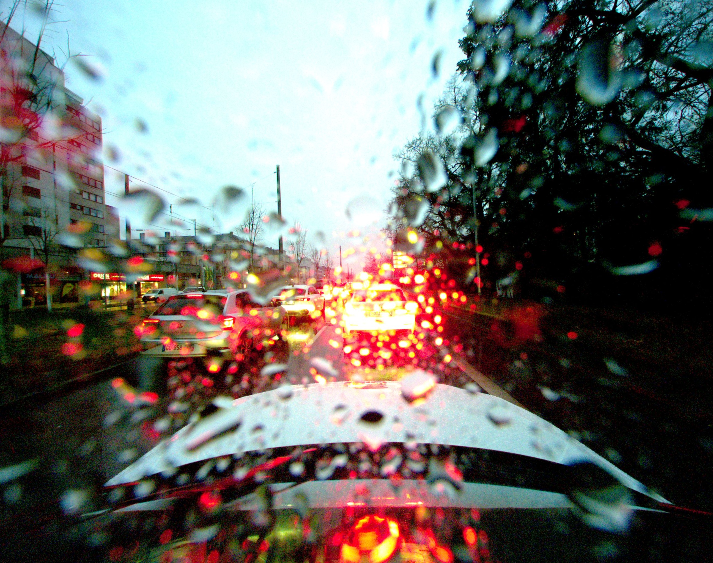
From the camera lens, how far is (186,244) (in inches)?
1238

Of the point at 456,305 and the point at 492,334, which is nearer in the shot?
the point at 492,334

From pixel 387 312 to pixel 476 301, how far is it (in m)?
6.15

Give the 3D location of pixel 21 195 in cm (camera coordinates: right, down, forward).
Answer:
(-591, -145, 464)

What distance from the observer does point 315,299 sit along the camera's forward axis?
11.5 m

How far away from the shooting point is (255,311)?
5.66m

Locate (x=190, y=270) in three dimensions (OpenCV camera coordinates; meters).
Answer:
(-36.01, -1.92, 56.06)

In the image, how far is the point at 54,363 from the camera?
4.88m

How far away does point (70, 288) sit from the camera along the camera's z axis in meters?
33.5

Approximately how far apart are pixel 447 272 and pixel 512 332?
1144cm

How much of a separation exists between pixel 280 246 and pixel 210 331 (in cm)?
1543

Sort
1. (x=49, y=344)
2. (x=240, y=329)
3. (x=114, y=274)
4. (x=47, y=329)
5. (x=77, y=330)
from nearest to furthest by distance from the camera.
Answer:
(x=240, y=329) < (x=49, y=344) < (x=77, y=330) < (x=47, y=329) < (x=114, y=274)

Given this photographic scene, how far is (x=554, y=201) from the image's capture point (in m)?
7.16

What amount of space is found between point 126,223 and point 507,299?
24866 mm

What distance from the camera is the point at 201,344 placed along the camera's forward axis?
4.45 meters

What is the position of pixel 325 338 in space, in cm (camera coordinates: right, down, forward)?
(-82, 131, 608)

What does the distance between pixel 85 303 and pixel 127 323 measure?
30.5 meters

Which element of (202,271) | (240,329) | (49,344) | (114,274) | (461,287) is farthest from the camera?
(202,271)

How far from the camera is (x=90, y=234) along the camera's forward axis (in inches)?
1910

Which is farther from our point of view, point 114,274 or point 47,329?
point 114,274

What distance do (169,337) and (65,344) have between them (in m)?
4.87

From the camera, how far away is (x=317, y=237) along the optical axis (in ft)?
113

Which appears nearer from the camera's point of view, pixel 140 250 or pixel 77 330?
pixel 77 330
